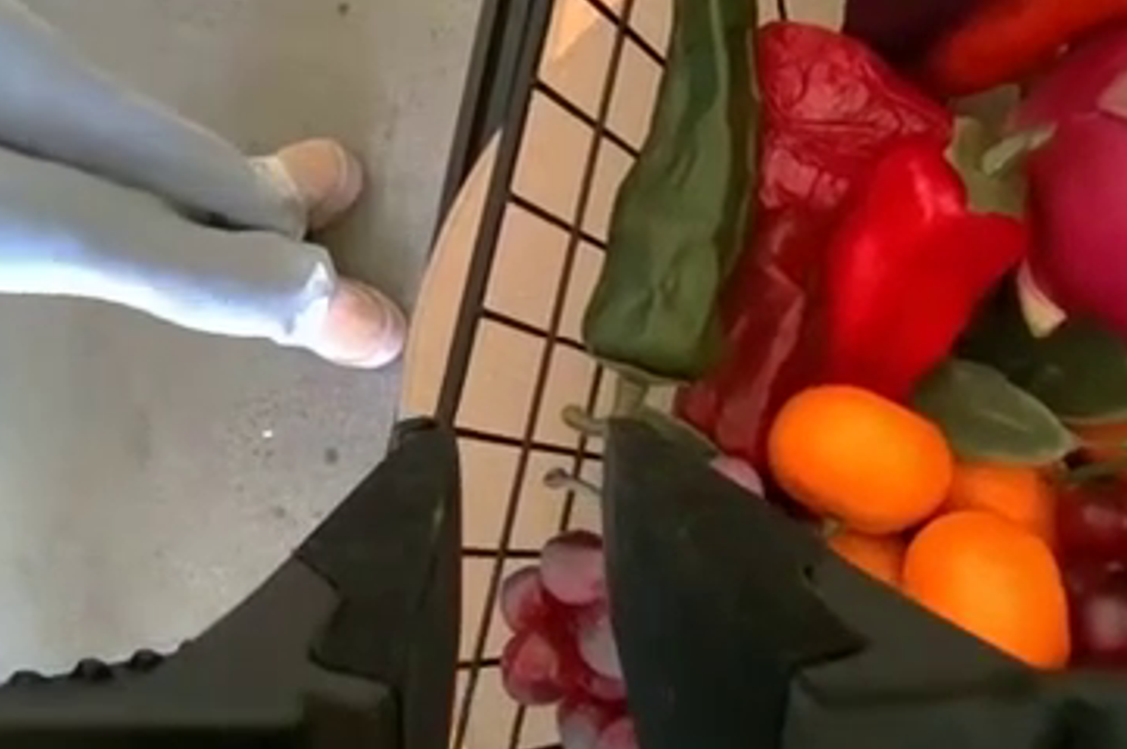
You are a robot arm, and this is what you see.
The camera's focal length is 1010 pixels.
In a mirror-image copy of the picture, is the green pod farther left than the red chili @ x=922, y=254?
no
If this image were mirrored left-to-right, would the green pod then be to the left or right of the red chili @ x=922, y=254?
right
